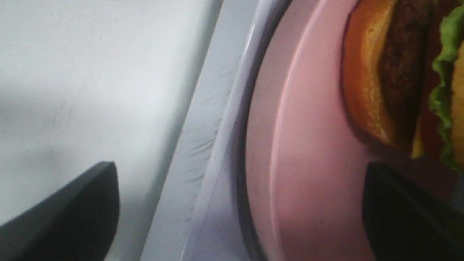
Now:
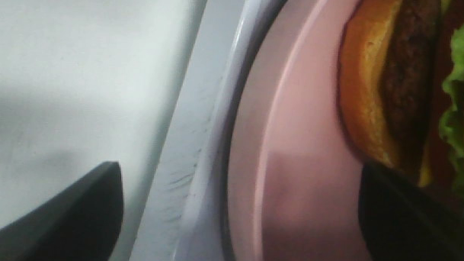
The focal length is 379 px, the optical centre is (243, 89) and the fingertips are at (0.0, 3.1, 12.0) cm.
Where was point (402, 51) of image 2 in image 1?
[399, 37]
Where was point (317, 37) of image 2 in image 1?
[324, 24]
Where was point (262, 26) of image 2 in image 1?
[275, 15]
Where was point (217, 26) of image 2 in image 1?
[235, 14]
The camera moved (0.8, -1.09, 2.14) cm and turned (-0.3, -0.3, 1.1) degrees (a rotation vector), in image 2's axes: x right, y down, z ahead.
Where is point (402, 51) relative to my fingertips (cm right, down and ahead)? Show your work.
In image 1: (399, 37)
Lens distortion: small
Without the rotation = (399, 37) rotated by (0.3, 0.3, -1.1) degrees = (400, 32)
Parallax in y = 32 − 51 = -19 px
Pixels from centre = 32 − 89 = -57 px
Depth = (focal length × move down − pixels from centre × move ahead) / parallax = (379 × (-1.09) − (-57) × 2.14) / (-19) = (-413.11 − (-121.98)) / (-19) = -291.13 / (-19) = 15.3 cm
Right of the camera = (x − centre x) × depth / focal length = (402 − 243) × 15.3 / 379 = 6.4 cm
Down from the camera = (y − centre y) × depth / focal length = (51 − 89) × 15.3 / 379 = -1.5 cm
From the fingertips = (right, down, depth) − fingertips = (6.4, -1.5, 15.3) − (0.0, 3.1, 12.0) = (6.4, -4.6, 3.3) cm
Between the fingers? no
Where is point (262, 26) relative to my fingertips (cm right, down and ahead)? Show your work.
In image 1: (275, 15)
Lens distortion: small, but the point shifts too little to triangulate reliably
Estimated depth ≈ 15.5 cm
Right of the camera = (x − centre x) × depth / focal length = (262 − 243) × 15.5 / 379 = 0.8 cm
Down from the camera = (y − centre y) × depth / focal length = (26 − 89) × 15.5 / 379 = -2.6 cm
From the fingertips = (right, down, depth) − fingertips = (0.8, -2.6, 15.5) − (0.0, 3.1, 12.0) = (0.8, -5.7, 3.5) cm
Between the fingers? no
